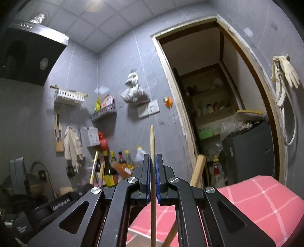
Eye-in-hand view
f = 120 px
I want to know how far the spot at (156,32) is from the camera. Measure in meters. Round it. 0.88
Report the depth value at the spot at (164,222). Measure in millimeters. 243
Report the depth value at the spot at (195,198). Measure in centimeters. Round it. 6
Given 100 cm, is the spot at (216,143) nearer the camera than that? no
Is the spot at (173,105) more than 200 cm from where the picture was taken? no
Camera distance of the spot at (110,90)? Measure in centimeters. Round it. 107
